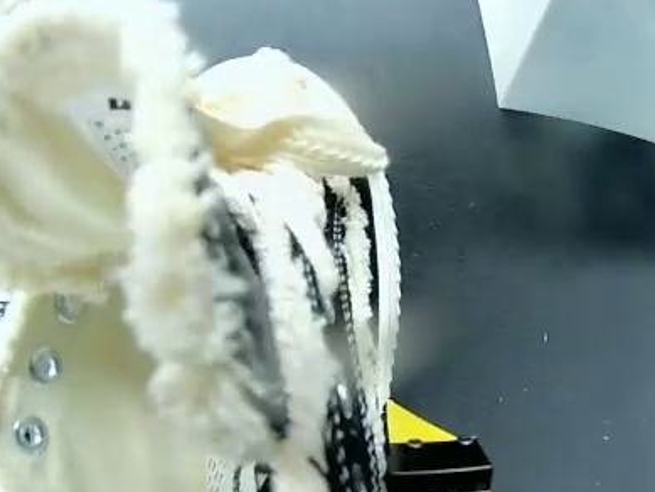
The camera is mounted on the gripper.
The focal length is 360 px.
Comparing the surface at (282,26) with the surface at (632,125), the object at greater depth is the surface at (282,26).
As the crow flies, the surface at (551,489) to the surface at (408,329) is 4.9 inches.
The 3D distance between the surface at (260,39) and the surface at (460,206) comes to 7.0 inches.
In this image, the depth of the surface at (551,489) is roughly 5.0 inches.
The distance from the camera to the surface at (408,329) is 6.3 inches.
